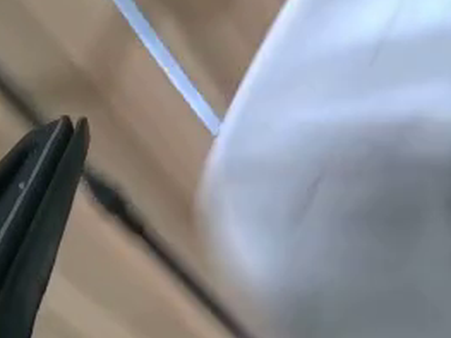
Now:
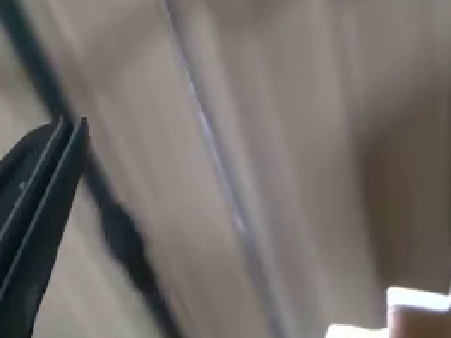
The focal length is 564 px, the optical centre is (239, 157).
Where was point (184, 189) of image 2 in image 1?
[199, 158]
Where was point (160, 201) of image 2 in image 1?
[185, 171]
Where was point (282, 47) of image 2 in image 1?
[248, 24]
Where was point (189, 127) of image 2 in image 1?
[185, 107]
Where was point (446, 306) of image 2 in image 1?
out of view
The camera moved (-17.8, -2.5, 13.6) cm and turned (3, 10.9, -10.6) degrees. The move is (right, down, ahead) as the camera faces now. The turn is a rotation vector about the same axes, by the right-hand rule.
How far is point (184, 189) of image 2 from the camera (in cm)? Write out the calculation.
Match in image 1: (199, 158)
Lens distortion: small
Without the rotation = (199, 158) rotated by (-3, -10.9, 10.6) degrees = (87, 170)
Disparity in x = 87 - 184 = -97 px
Pixels from centre = 87 - 239 = -152 px
Depth = (focal length * move right - pixels from centre * move ahead) / disparity = (564 * (-17.8) - (-152) * 13.6) / (-97) = (-10039.2 - (-2067.2)) / (-97) = -7972 / (-97) = 82.2 cm
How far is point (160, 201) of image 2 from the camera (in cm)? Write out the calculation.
Match in image 1: (185, 171)
Lens distortion: small
Without the rotation = (185, 171) rotated by (-3, -10.9, 10.6) degrees = (69, 181)
Disparity in x = 69 - 160 = -91 px
Pixels from centre = 69 - 239 = -170 px
Depth = (focal length * move right - pixels from centre * move ahead) / disparity = (564 * (-17.8) - (-170) * 13.6) / (-91) = (-10039.2 - (-2312)) / (-91) = -7727.2 / (-91) = 84.9 cm
